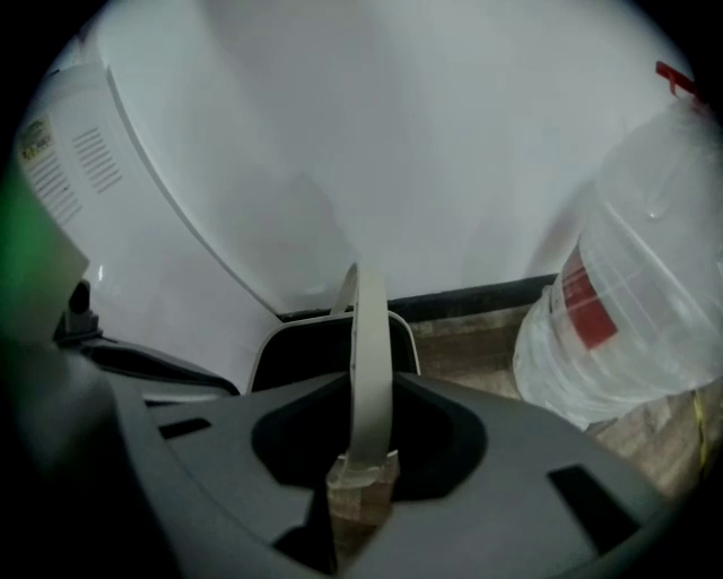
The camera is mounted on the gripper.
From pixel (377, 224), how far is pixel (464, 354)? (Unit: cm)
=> 31.0 cm
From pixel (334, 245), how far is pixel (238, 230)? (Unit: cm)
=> 16.5 cm
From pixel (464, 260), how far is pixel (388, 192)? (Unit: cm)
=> 16.2 cm
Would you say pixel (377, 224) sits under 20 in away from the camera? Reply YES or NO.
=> YES
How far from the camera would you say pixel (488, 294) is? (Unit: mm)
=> 295 mm
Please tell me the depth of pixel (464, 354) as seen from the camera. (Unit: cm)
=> 31.5 cm
